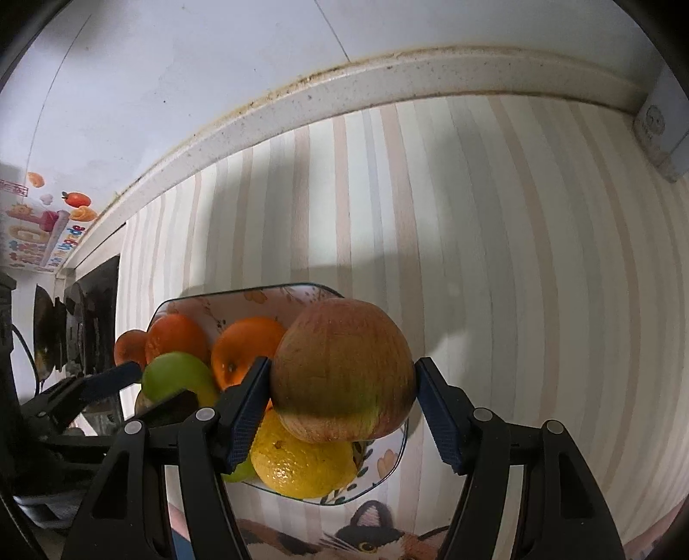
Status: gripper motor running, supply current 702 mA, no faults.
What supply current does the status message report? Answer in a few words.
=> 702 mA
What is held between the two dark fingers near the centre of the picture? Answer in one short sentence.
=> It is a reddish apple.
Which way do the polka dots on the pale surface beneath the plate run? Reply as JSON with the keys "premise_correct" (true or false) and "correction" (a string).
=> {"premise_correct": false, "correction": "The surface has stripes, not polka dots."}
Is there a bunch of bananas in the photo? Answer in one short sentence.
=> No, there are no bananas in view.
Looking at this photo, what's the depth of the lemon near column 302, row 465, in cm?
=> 11.8 cm
